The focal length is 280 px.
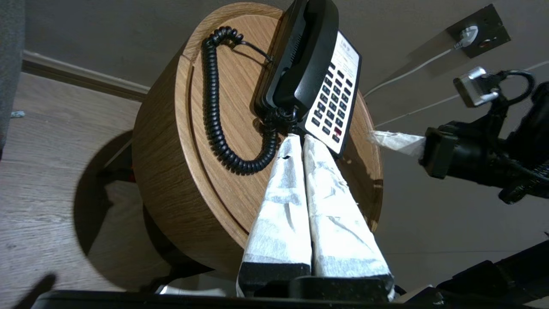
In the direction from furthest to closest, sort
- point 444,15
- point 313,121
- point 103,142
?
point 103,142
point 444,15
point 313,121

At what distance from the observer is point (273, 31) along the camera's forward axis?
0.410 metres

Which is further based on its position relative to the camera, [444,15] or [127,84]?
[127,84]

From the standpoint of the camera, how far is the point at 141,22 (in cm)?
62.0

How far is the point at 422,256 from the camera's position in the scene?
102.2 centimetres

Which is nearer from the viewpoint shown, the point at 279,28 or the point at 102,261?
the point at 279,28

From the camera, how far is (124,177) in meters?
0.858

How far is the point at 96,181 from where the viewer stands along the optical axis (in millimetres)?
806

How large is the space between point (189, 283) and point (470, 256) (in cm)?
87.5

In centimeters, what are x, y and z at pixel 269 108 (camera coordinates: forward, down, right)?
(33.7, -6.3, -1.2)

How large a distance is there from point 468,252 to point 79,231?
1.189m

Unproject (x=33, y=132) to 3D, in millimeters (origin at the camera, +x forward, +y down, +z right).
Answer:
(731, -77, -660)

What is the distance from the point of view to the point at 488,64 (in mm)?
811

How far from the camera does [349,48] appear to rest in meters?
0.464

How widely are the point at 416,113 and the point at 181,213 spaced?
40.77 inches

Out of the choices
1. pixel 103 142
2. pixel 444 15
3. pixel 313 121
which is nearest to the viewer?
pixel 313 121

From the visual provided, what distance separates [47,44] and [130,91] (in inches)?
9.35

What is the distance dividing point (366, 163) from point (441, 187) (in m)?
0.615

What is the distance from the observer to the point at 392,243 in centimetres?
111.2

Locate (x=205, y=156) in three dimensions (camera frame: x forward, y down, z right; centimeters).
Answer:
(28.6, -0.5, -7.6)

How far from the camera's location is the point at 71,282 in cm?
72.5

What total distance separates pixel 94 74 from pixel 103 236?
1.545 feet

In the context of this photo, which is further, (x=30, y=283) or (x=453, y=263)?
(x=453, y=263)
